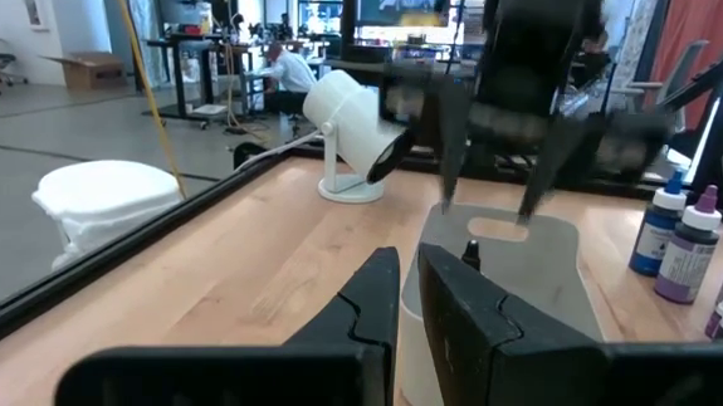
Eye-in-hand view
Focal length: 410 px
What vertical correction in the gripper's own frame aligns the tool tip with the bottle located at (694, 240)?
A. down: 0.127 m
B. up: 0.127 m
A. down: 0.127 m

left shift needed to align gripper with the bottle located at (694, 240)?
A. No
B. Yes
A. No

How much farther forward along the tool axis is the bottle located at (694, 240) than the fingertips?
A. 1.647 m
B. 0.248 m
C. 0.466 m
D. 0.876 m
B. 0.248 m

